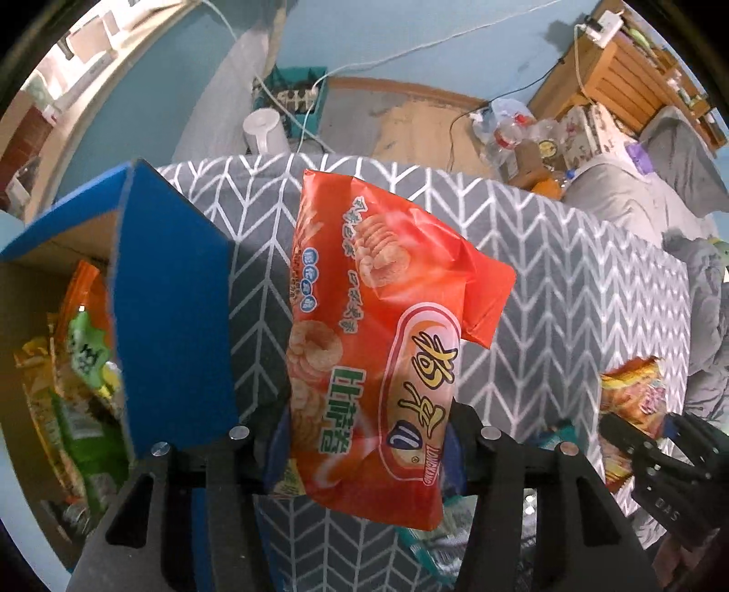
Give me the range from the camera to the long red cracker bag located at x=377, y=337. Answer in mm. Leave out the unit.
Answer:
91
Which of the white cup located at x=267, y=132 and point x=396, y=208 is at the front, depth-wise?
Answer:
point x=396, y=208
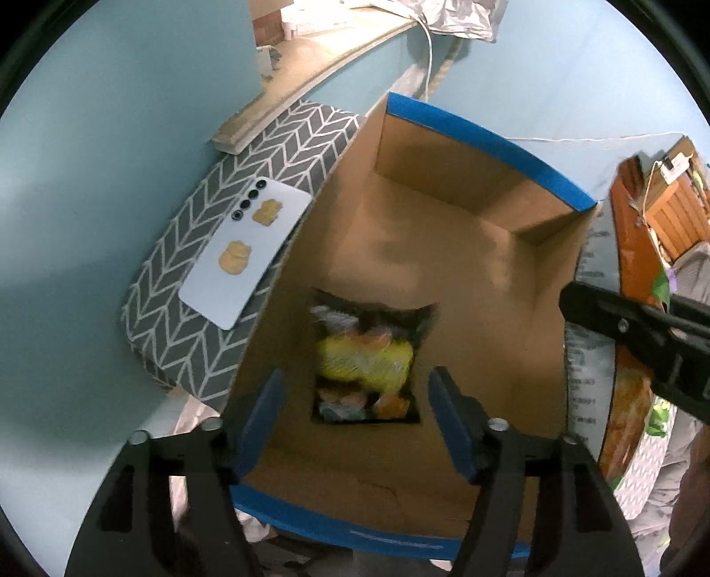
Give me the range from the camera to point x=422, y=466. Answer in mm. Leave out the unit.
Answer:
200
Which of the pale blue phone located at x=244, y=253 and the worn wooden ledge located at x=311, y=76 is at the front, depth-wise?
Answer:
pale blue phone
